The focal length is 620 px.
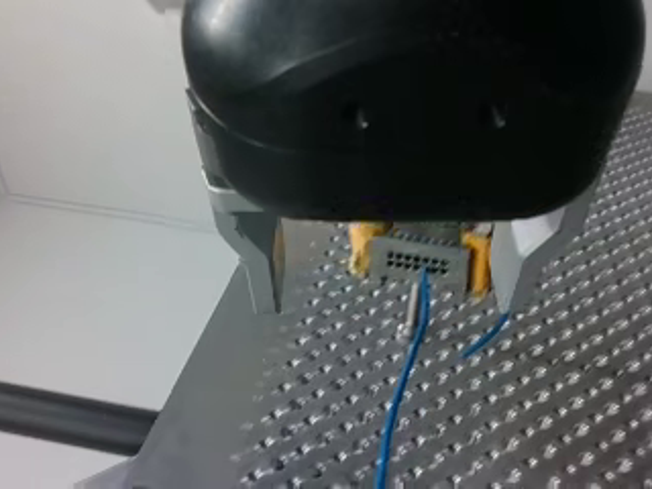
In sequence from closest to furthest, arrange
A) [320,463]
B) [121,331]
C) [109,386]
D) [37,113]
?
[320,463] → [109,386] → [121,331] → [37,113]

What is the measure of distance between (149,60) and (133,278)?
51.7 cm

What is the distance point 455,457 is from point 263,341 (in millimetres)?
139

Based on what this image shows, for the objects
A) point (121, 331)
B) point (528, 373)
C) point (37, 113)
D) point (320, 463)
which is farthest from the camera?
point (37, 113)

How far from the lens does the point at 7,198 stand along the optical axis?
5.880 ft

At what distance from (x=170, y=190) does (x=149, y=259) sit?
0.631 feet

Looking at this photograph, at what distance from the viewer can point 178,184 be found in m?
1.626

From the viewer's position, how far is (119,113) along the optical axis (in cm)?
153.7

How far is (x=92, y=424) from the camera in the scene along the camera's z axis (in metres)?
0.375

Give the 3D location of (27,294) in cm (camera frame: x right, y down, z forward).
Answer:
(-69.7, 11.7, 146.9)

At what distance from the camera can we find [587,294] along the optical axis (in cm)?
45.0

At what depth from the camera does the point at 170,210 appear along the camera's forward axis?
1.684 m

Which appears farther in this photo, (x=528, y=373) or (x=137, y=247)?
(x=137, y=247)

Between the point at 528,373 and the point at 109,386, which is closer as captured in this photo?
the point at 528,373

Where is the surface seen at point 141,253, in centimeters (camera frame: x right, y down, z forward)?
(-47.5, 2.4, 161.1)

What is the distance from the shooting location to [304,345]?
1.296 feet

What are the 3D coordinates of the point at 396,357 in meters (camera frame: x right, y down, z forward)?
(0.045, 0.072, 0.391)

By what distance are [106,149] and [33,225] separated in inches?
12.22

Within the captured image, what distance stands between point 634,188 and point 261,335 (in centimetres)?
39.8

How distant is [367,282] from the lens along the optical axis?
45.1cm

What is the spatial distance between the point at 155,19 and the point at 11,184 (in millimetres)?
705

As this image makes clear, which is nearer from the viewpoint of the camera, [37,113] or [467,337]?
[467,337]

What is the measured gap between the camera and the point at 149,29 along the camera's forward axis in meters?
1.392
